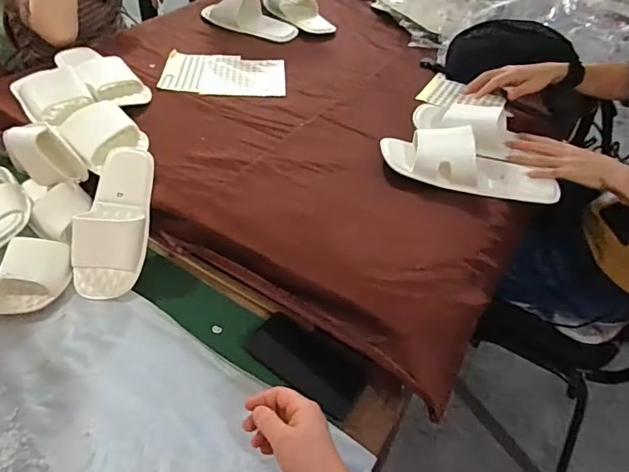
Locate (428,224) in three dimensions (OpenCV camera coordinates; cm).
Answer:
(15.7, -1.6, 70.1)

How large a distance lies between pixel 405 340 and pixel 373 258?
0.119 meters

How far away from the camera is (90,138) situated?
2.585ft

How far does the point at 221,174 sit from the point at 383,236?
27.6 centimetres

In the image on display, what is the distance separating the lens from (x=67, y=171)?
783 mm

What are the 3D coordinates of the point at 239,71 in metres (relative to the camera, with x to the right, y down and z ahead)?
(-0.161, -0.353, 1.052)

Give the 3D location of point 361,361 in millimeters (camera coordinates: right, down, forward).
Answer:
(63, 169, 676)

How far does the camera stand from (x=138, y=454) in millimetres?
568

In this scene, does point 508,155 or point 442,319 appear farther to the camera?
point 508,155

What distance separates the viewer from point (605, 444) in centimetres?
131.2

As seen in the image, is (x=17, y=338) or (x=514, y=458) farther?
(x=514, y=458)

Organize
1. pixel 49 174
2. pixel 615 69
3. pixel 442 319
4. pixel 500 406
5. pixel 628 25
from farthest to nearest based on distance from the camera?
pixel 500 406 > pixel 628 25 > pixel 615 69 > pixel 49 174 > pixel 442 319

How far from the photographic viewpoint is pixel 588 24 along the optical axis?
3.804 ft

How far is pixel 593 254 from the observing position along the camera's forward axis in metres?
0.982

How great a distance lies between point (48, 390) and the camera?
0.607m

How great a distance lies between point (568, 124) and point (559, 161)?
352mm

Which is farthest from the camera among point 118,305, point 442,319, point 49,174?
point 49,174

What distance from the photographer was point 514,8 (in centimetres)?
111.4

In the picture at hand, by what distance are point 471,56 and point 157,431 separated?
0.947 metres

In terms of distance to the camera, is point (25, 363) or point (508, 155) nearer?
point (25, 363)

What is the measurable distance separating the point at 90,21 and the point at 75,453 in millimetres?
1119

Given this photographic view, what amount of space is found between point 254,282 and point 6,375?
0.341m

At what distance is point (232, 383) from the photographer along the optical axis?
2.105ft
